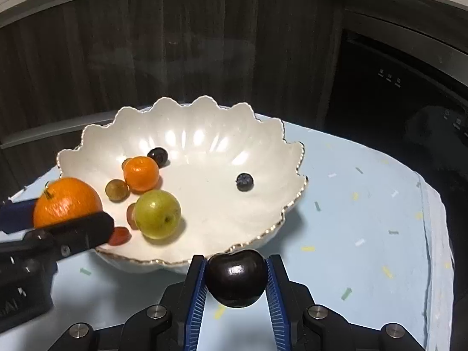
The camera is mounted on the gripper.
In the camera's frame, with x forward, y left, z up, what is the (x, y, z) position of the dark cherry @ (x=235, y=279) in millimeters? (103, 0, -36)
